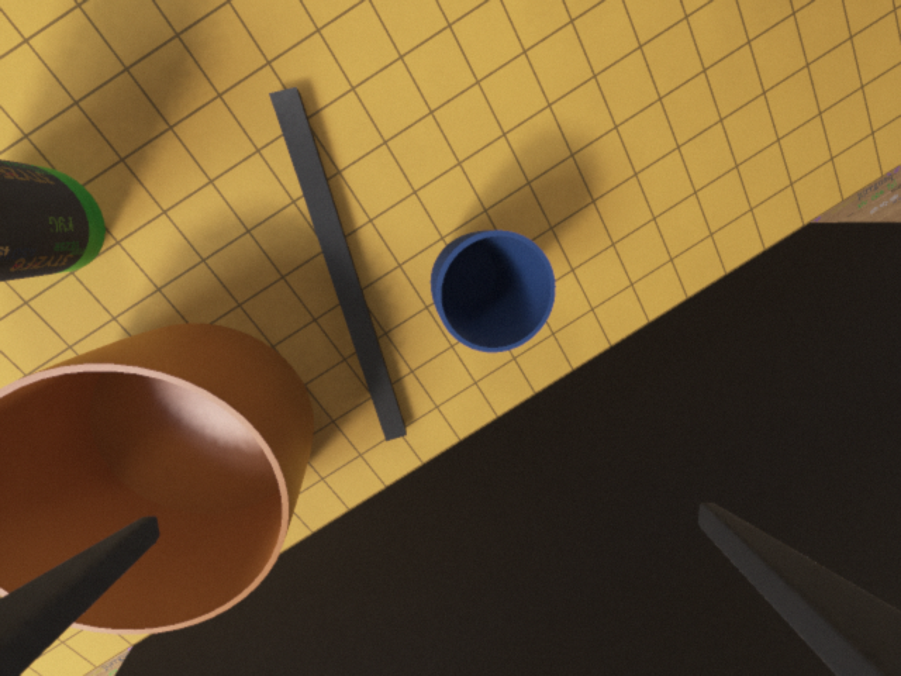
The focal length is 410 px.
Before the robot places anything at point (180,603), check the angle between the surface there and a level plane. About 90°
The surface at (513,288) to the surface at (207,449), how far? About 25 centimeters
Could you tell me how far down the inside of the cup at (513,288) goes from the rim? About 9 centimeters
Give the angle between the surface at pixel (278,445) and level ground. About 89°
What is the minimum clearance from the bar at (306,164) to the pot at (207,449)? About 4 centimeters
